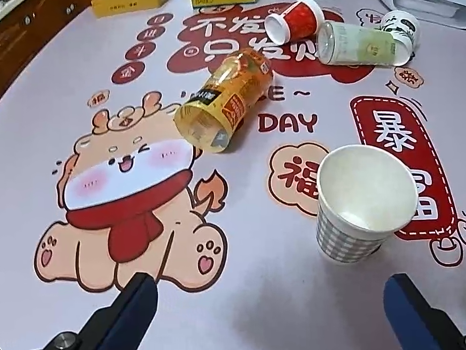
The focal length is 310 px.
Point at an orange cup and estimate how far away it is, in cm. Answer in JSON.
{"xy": [226, 99], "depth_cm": 29.6}
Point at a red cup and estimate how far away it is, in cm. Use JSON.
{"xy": [297, 20], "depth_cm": 42.1}
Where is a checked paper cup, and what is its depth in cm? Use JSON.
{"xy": [362, 205], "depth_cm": 22.6}
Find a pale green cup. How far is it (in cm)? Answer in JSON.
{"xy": [357, 44], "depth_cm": 38.0}
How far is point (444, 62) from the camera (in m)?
0.461
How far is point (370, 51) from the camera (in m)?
0.390
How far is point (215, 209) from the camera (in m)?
0.289
